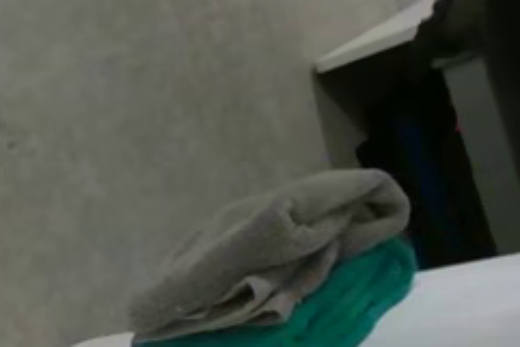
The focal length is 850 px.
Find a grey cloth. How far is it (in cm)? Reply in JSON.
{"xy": [270, 248], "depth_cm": 60.5}
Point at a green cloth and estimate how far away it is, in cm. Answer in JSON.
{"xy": [367, 285], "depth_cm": 68.3}
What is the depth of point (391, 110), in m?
1.923
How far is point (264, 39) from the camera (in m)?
1.616
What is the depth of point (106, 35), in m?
1.216
